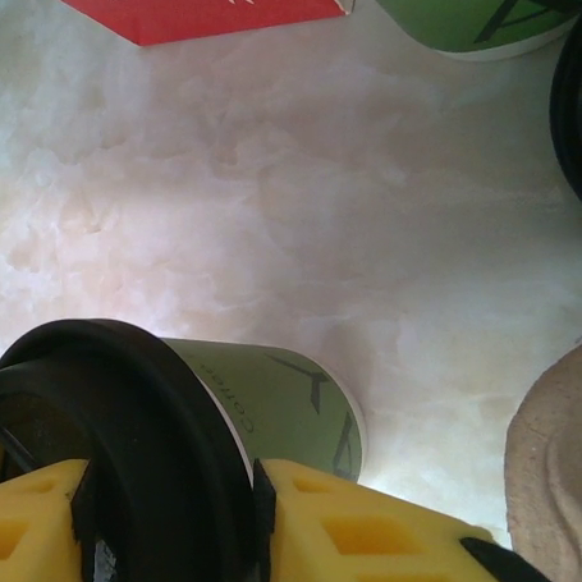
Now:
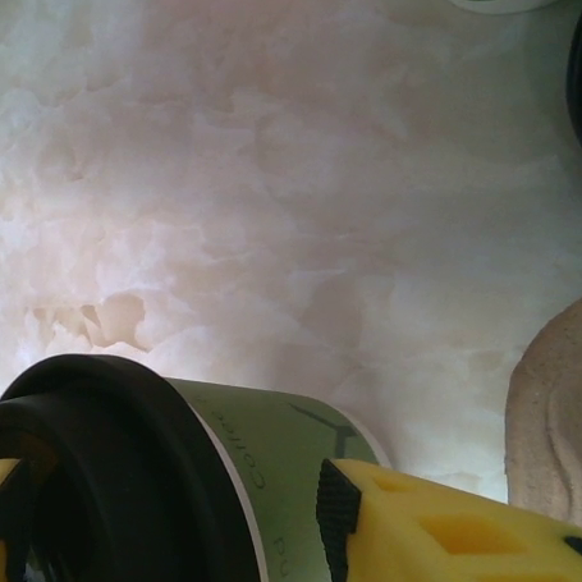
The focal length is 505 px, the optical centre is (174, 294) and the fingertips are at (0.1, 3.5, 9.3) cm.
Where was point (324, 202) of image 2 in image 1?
[327, 249]
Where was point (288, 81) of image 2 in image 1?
[287, 133]
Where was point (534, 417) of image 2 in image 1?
[532, 473]
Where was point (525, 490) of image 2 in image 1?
[528, 549]
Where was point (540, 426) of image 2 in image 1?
[540, 483]
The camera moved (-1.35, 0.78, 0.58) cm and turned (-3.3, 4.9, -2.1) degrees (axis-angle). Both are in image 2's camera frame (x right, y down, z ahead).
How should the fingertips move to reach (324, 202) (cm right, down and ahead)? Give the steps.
In image 1: (327, 249)
Lens distortion: small
Corrected for the turn = (327, 249) rotated by (3.3, -4.9, 2.1) degrees = (284, 226)
Shift in x = 284 - 324 = -40 px
Pixels from centre = 284 - 174 = 110 px
Depth = (focal length × move right - pixels from centre × move ahead) / shift = (505 × (-1.35) - 110 × 0.58) / (-40) = (-681.75 - 63.8) / (-40) = -745.55 / (-40) = 18.6 cm
Right of the camera = (x - centre x) × depth / focal length = (324 - 174) × 18.6 / 505 = 5.5 cm
Down from the camera = (y - centre y) × depth / focal length = (202 - 294) × 18.6 / 505 = -3.4 cm
From the fingertips = (right, down, depth) - fingertips = (5.5, -3.4, 18.6) - (0.1, 3.5, 9.3) = (5.4, -6.9, 9.3) cm
Is that point where the fingertips would close? no
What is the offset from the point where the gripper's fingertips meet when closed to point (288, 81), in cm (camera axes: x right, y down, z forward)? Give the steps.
In image 1: (287, 133)
Lens distortion: small
Corrected for the turn = (287, 133) rotated by (3.3, -4.9, 2.1) degrees = (251, 107)
Shift in x = 251 - 288 = -37 px
Pixels from centre = 251 - 174 = 77 px
Depth = (focal length × move right - pixels from centre × move ahead) / shift = (505 × (-1.35) - 77 × 0.58) / (-37) = (-681.75 - 44.66) / (-37) = -726.41 / (-37) = 19.6 cm
Right of the camera = (x - centre x) × depth / focal length = (288 - 174) × 19.6 / 505 = 4.4 cm
Down from the camera = (y - centre y) × depth / focal length = (81 - 294) × 19.6 / 505 = -8.3 cm
From the fingertips = (right, down, depth) - fingertips = (4.4, -8.3, 19.6) - (0.1, 3.5, 9.3) = (4.3, -11.8, 10.3) cm
Is that point where the fingertips would close? no
